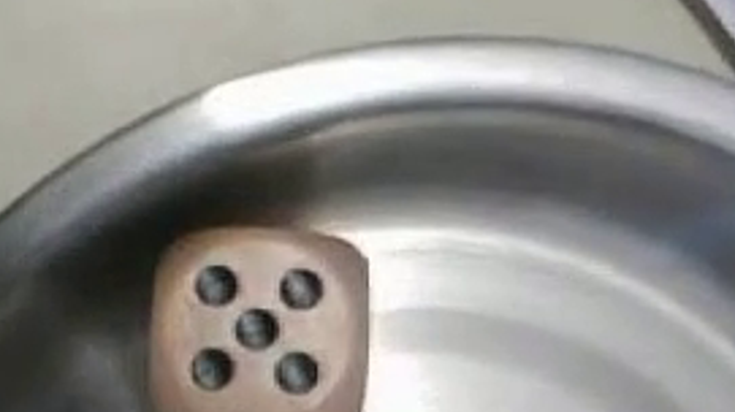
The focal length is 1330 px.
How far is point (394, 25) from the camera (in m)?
0.214
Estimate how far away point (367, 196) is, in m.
0.203
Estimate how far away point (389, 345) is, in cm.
21.0
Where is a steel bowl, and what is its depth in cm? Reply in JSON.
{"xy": [676, 321], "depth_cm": 20.8}
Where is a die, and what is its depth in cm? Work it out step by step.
Location: (256, 307)
Edge pixels: (150, 337), (367, 337)
Size in the image = 367 - 150 = 217 px
True size ≈ 3.0 cm
Depth = focal length × true size / size in the image = 1330 × 3.0 / 217 = 18.4 cm
